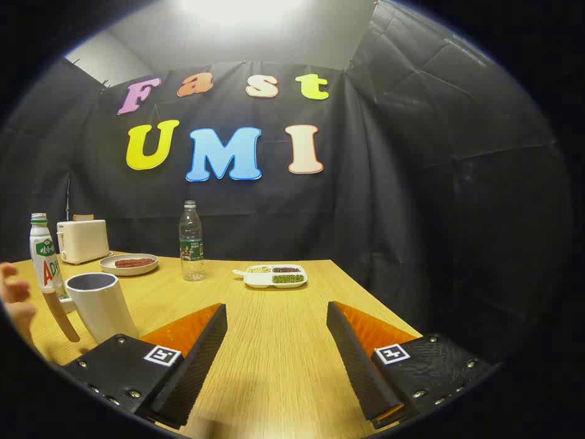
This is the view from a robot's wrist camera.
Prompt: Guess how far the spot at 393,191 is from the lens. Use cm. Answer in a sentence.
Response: I'd estimate 72.1 cm.

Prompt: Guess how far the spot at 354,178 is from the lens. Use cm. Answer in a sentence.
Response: I'd estimate 85.9 cm.

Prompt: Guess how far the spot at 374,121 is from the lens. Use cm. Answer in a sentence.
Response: I'd estimate 76.8 cm.

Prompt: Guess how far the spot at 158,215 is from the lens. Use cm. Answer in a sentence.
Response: I'd estimate 77.9 cm.

